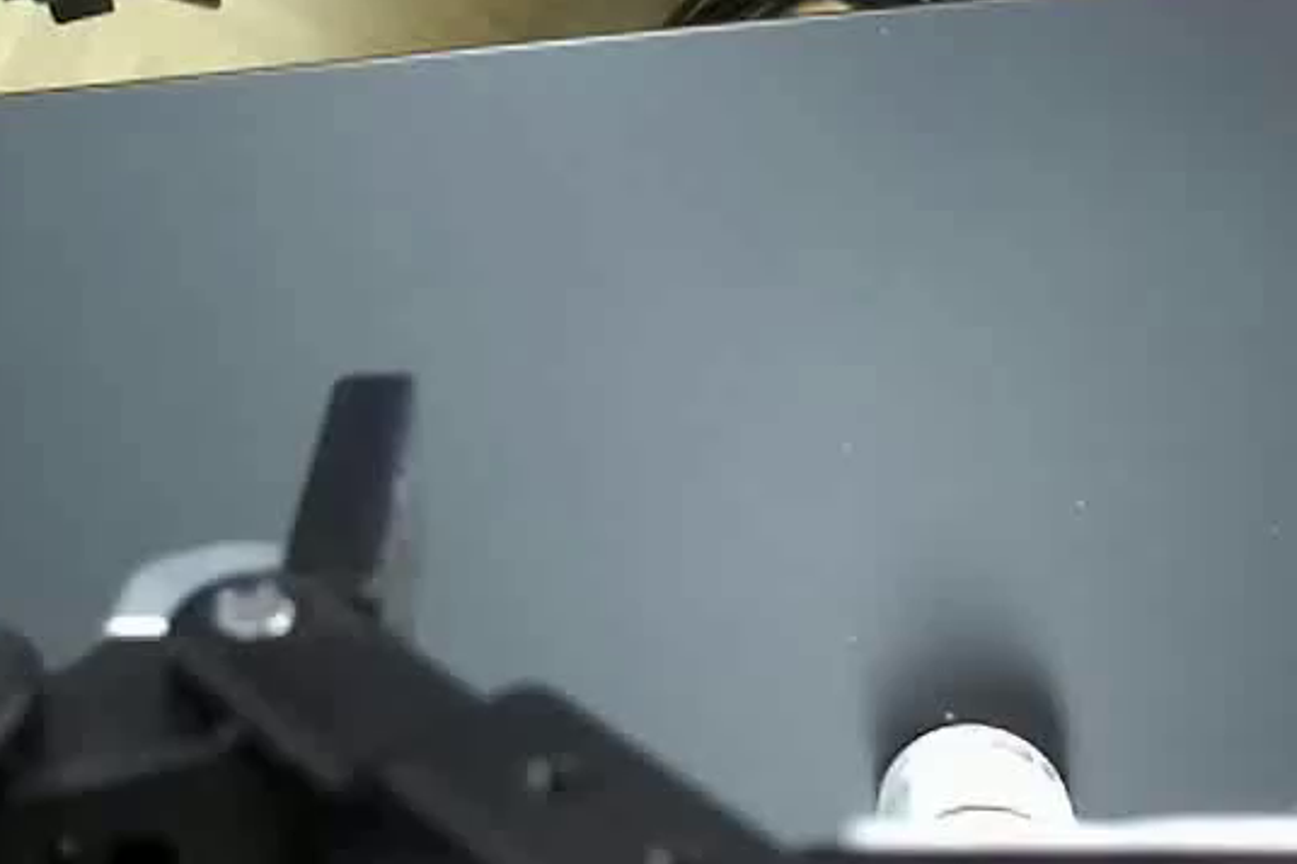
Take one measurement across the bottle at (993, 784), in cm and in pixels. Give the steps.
Real span ≈ 5.1 cm
Opposite edges: (883, 778), (1069, 789)
Span in the image = √((1069 − 883)² + (789 − 778)²) = 186 px
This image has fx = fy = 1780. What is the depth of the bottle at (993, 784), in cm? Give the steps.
Distance from the camera = focal length × real span / span in the image = 1780 × 5.1 / 186 = 48.8 cm
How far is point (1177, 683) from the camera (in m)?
0.517
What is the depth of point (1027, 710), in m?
0.524
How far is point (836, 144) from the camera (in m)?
0.517
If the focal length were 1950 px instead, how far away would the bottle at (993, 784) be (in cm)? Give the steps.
Distance from the camera = focal length × real span / span in the image = 1950 × 5.1 / 186 = 53.5 cm
